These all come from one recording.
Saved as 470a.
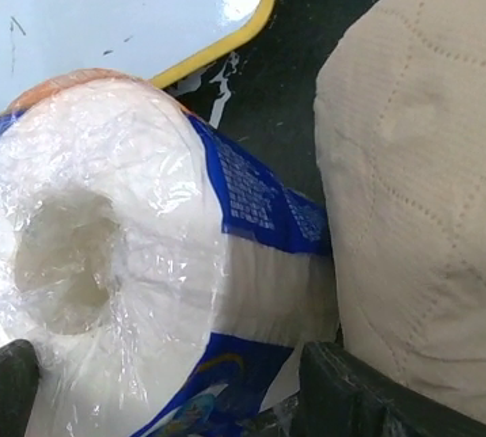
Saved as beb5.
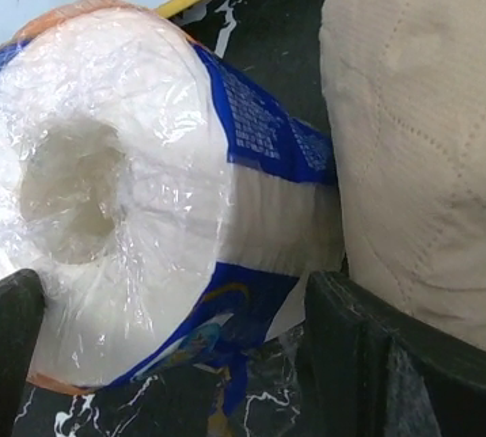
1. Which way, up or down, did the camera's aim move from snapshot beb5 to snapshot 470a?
Up
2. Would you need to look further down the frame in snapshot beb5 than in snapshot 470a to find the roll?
No
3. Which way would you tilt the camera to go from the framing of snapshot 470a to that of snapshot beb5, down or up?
Down
